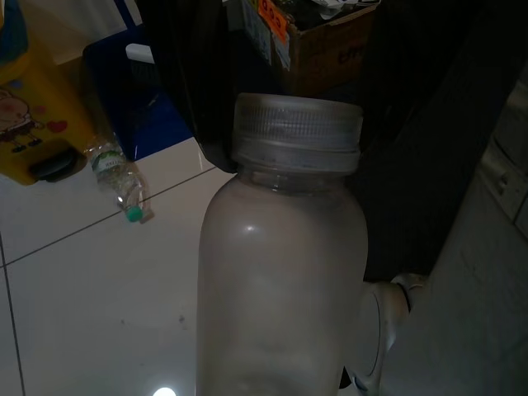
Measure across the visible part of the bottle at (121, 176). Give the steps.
Actual span ≈ 6.4 cm
Opposite edges: (102, 190), (133, 169)
Apparent span = √((133 − 102)² + (190 − 169)²) = 37 px
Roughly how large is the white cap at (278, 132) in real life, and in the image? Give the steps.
Actual span ≈ 3.1 cm
Opposite edges: (234, 129), (358, 139)
Apparent span = √((358 − 234)² + (139 − 129)²) = 124 px
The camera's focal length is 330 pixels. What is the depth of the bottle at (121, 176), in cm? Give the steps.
Depth = focal length × actual span / apparent span = 330 × 6.4 / 37 = 57.1 cm
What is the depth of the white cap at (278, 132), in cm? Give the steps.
Depth = focal length × actual span / apparent span = 330 × 3.1 / 124 = 8.2 cm
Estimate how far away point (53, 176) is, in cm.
60.5
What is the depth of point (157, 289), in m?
0.526
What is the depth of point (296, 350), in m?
0.108
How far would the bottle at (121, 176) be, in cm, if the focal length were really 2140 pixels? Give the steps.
Depth = focal length × actual span / apparent span = 2140 × 6.4 / 37 = 370.2 cm
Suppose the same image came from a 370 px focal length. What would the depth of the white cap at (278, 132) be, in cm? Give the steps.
Depth = focal length × actual span / apparent span = 370 × 3.1 / 124 = 9.2 cm
